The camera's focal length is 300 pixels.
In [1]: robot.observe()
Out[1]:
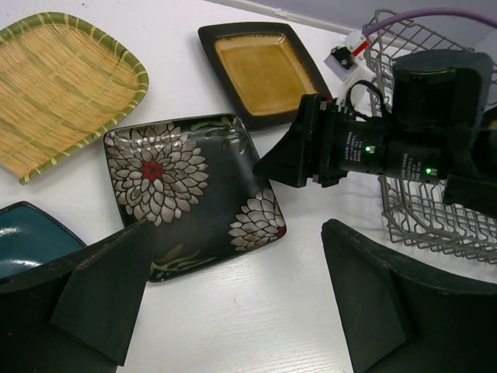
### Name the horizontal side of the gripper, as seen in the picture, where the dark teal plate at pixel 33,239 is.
left

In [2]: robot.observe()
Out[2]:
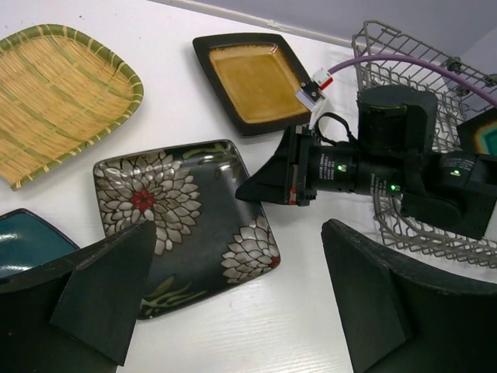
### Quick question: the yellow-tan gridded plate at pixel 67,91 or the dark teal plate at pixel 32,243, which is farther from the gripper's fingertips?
yellow-tan gridded plate

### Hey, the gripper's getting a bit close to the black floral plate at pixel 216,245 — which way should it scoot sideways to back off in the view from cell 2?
right

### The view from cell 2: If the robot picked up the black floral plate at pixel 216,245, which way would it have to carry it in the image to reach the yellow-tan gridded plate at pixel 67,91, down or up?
up

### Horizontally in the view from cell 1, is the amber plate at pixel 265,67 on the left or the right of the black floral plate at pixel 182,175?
right

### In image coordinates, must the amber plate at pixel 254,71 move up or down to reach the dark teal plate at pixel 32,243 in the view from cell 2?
down

